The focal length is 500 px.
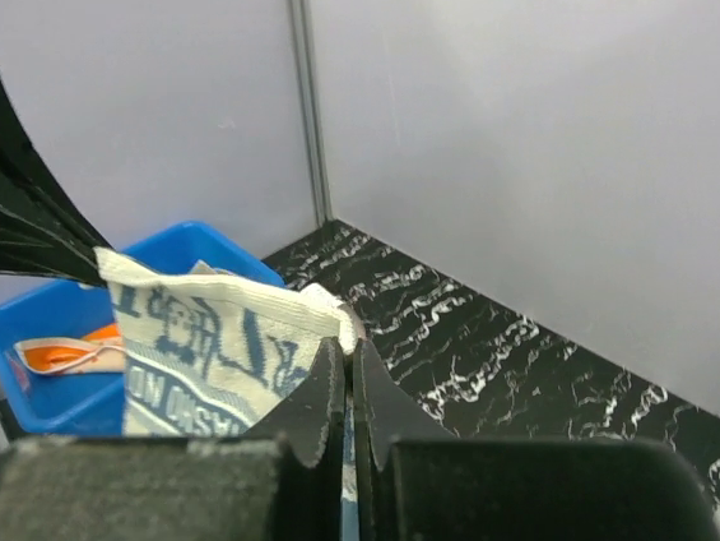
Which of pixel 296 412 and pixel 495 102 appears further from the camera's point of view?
pixel 495 102

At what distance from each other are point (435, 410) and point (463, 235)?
0.322 metres

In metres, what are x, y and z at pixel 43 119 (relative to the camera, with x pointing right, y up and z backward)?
(-0.459, 0.220, -0.720)

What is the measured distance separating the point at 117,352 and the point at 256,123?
19.19 inches

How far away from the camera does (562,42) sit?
61.1cm

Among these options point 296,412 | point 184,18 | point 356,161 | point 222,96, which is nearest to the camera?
point 296,412

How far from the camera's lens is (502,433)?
68.6 centimetres

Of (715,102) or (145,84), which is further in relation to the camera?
(145,84)

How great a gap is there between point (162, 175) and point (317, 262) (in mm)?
338

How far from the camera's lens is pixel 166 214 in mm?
913

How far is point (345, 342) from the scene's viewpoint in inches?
5.54

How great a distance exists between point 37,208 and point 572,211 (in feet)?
2.151

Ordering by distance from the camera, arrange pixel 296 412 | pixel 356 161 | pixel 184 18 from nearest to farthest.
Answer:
pixel 296 412 → pixel 184 18 → pixel 356 161

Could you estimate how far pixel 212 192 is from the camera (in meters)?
0.958

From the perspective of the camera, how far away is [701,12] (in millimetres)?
502

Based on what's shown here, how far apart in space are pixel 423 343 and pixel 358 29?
1.752 ft

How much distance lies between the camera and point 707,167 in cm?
56.0

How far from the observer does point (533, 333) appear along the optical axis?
83.4 centimetres

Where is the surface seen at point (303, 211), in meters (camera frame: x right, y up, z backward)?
(-0.128, 0.134, -1.140)

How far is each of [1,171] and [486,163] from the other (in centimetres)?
66.4

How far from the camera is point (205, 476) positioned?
32 millimetres

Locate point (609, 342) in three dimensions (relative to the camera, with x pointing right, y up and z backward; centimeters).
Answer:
(38.6, -11.1, -76.8)

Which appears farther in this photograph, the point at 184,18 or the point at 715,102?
the point at 184,18
